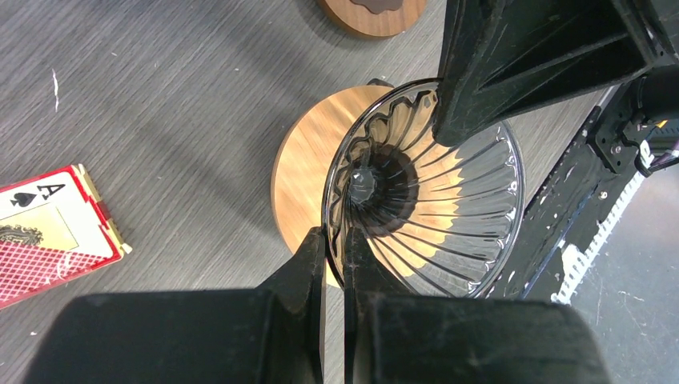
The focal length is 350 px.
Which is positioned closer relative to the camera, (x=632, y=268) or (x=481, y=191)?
(x=481, y=191)

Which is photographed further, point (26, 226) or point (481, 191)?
point (26, 226)

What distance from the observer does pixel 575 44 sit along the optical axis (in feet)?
0.362

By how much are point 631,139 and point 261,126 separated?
428 millimetres

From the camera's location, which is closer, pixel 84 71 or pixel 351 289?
pixel 351 289

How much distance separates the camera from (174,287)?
255 mm

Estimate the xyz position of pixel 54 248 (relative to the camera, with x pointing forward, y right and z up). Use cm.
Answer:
(20.9, -17.4, -3.3)

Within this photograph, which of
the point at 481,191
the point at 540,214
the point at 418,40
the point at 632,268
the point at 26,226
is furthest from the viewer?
the point at 632,268

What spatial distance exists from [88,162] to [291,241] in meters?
0.154

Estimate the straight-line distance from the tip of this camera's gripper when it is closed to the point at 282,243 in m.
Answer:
0.141

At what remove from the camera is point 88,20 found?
8.63 inches

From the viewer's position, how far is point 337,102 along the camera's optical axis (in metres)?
0.187

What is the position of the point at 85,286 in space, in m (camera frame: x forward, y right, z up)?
(0.234, -0.174, -0.064)

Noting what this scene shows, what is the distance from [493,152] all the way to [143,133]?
22.3 centimetres

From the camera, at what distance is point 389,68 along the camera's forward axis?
11.76 inches

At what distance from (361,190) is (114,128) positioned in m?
0.171

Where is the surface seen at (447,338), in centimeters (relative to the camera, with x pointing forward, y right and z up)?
(3.1, 1.0, -1.3)

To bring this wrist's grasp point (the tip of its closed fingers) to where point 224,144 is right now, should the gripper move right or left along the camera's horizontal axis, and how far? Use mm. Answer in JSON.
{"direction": "left", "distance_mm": 83}

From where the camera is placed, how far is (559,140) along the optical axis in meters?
0.382

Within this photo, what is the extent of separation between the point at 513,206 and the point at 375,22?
0.173 metres

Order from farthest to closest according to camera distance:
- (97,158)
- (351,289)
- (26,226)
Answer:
1. (97,158)
2. (26,226)
3. (351,289)

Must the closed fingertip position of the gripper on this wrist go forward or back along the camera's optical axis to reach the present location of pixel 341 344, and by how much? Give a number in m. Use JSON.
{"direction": "back", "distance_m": 0.098}

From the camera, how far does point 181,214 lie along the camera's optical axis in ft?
0.825

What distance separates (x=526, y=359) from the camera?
30 millimetres

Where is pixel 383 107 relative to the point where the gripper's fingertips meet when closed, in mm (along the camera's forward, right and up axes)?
(3, 22, 56)

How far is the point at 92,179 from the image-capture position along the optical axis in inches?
9.03

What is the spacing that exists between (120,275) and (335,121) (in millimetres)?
188
